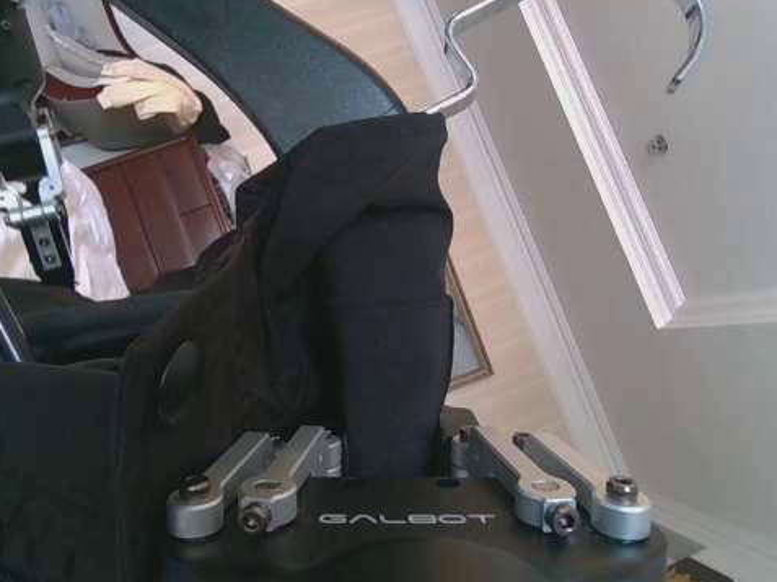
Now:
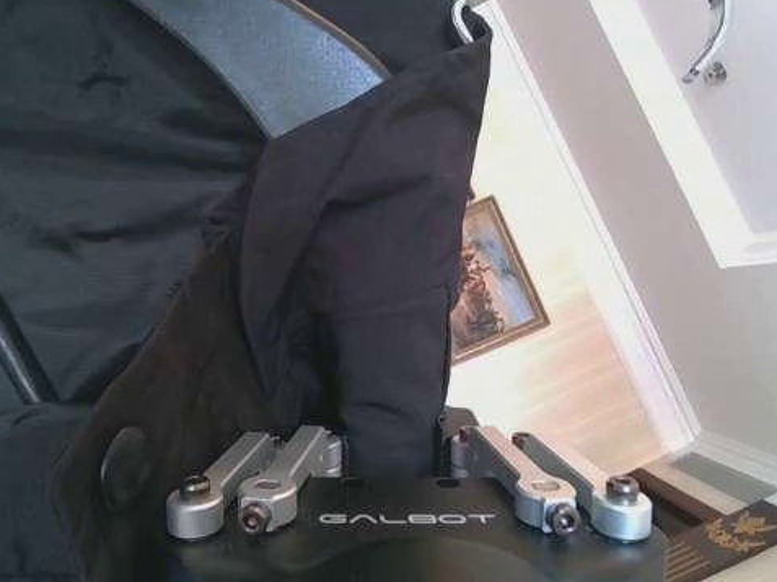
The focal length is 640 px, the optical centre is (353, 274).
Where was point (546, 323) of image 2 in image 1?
[490, 374]
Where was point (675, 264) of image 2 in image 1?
[614, 322]
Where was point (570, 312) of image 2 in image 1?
[513, 364]
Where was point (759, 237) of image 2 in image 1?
[693, 301]
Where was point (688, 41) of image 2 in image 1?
[634, 113]
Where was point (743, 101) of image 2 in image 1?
[682, 173]
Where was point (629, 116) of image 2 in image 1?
[578, 178]
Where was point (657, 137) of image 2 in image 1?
[602, 200]
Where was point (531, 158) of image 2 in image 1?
[484, 211]
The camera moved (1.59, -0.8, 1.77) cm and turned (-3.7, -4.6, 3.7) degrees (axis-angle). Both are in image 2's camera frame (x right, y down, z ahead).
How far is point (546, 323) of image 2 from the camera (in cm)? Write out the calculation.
Same point in image 1: (490, 374)
Lens distortion: small
With the camera's turn undone = (490, 374) rotated by (3.7, 4.6, -3.7) degrees = (548, 323)
Parallax in x = 548 - 546 = 2 px, too small to triangulate
Depth ≈ 367.7 cm
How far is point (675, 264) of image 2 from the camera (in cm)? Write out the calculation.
Same point in image 1: (614, 322)
Lens distortion: small
With the camera's turn undone = (614, 322) rotated by (3.7, 4.6, -3.7) degrees = (677, 262)
Parallax in x = 677 - 675 = 2 px, too small to triangulate
Depth ≈ 308.4 cm
